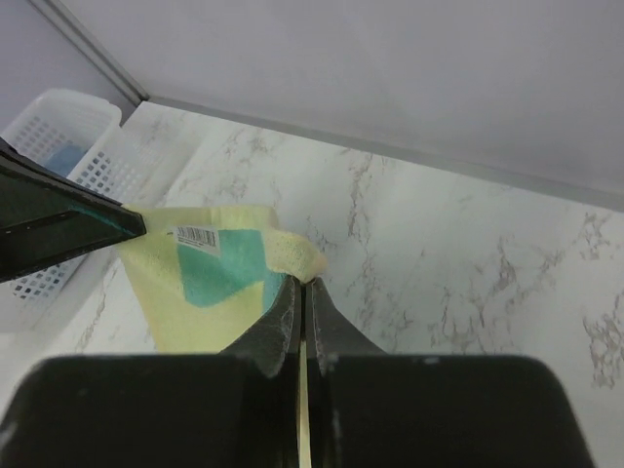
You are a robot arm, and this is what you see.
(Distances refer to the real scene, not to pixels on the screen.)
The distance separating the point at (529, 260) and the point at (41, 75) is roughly 29.2 inches.
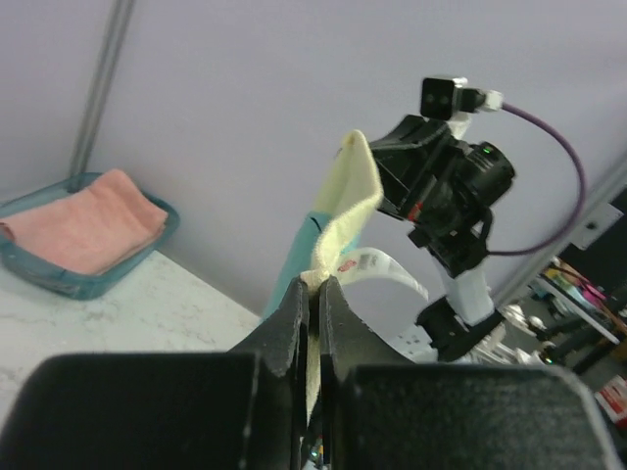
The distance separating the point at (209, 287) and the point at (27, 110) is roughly 20.1 inches.
